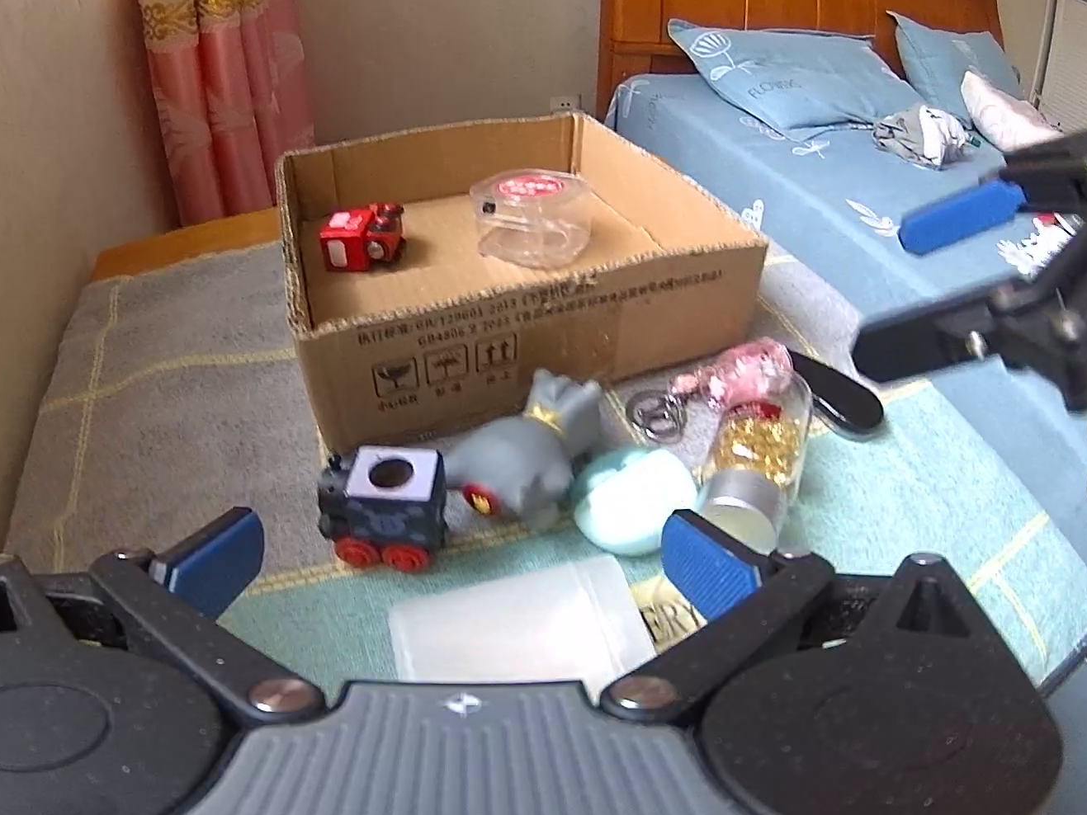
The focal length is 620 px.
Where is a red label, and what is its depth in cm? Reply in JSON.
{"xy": [531, 187], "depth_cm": 40.0}
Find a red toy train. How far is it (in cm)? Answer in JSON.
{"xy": [361, 237], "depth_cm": 38.5}
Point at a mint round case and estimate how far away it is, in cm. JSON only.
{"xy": [635, 500], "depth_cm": 25.0}
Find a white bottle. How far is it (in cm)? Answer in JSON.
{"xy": [520, 628], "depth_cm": 17.8}
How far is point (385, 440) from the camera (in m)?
0.301
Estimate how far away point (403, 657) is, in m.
0.174
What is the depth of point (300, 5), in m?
1.174
